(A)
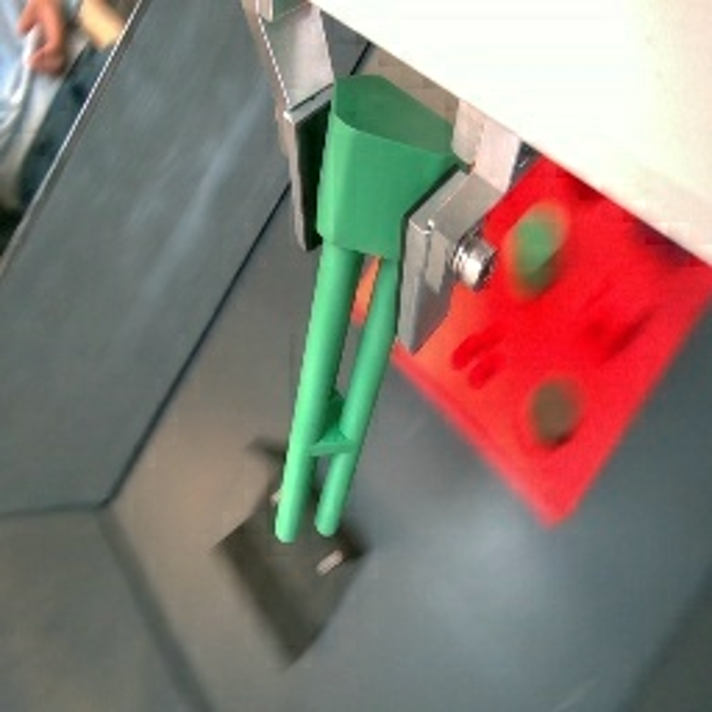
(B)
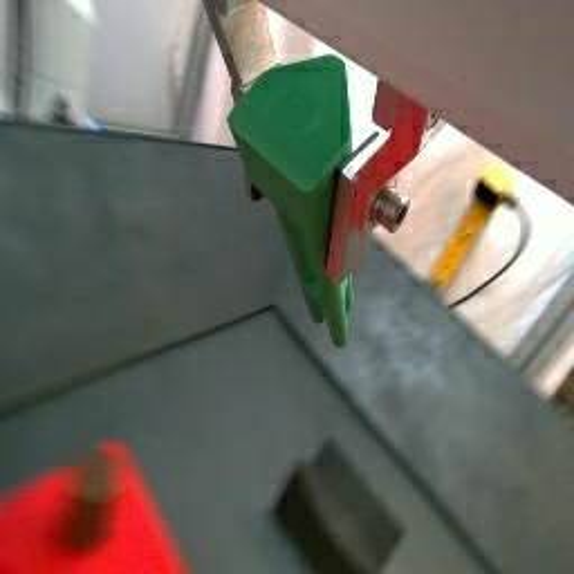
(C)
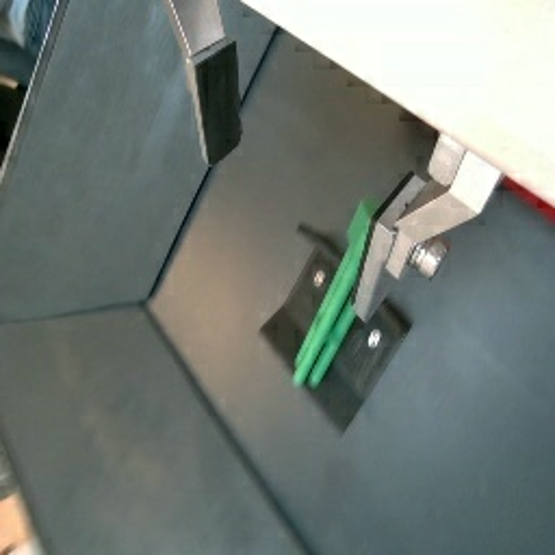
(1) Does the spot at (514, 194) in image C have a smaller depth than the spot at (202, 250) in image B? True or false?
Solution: true
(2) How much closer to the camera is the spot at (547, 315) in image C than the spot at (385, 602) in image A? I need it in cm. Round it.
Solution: 12
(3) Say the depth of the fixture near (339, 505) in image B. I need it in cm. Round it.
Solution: 43
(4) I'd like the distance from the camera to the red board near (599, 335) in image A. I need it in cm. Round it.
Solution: 32
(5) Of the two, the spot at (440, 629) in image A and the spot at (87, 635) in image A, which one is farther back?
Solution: spot at (87, 635) in image A
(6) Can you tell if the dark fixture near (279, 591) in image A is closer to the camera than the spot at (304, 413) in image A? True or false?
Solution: false
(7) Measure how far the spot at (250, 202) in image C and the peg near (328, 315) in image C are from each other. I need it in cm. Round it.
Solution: 18
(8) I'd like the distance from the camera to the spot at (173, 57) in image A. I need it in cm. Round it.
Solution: 48
